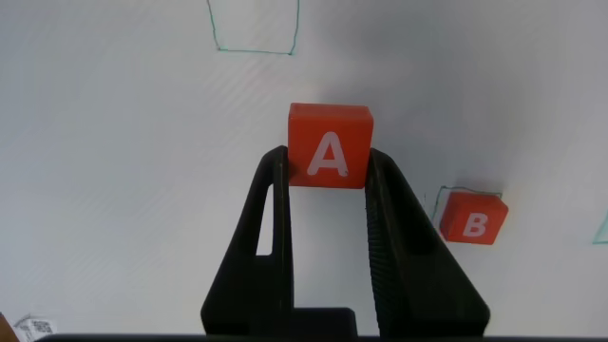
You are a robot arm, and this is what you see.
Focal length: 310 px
What's the camera's distance to the block seen at 330,145?
It's roughly 0.112 m from the lens.

Tell me the distance from the viewpoint to the point at 199,64.
The depth is 0.165 m.

Checking: how far is the point at 576,177 from my camera right now?
Approximately 0.185 m.

What's the range from the camera to the point at 47,215?
Depth: 0.220 m.

i need the depth for the point at 246,293
I'd say 0.070 m.

Let me know the depth of the point at 330,227.
0.212 m.

Tell me how far it is between the point at 576,177 and the block seen at 330,145.
I'd say 0.174 m.

